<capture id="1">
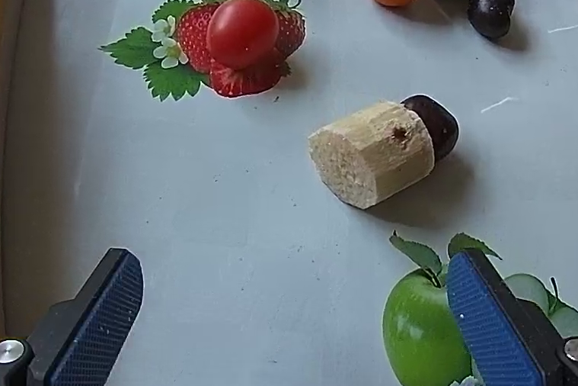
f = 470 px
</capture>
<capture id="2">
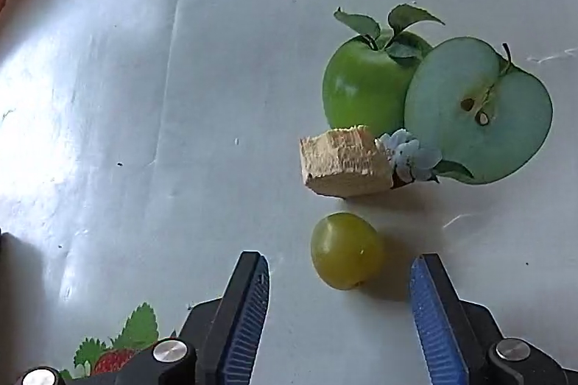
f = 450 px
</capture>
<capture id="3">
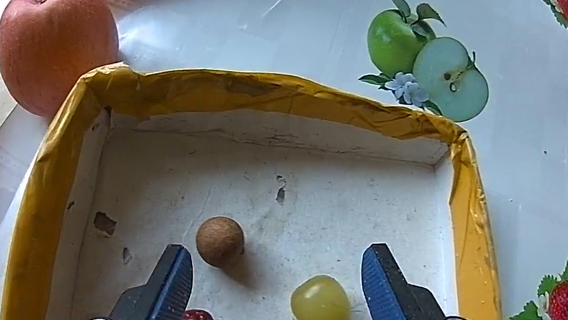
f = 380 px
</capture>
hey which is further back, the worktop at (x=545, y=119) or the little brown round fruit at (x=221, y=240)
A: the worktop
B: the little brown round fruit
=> A: the worktop
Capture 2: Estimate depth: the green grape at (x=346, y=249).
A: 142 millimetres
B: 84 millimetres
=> A: 142 millimetres
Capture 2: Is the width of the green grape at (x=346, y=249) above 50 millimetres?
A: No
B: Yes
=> A: No
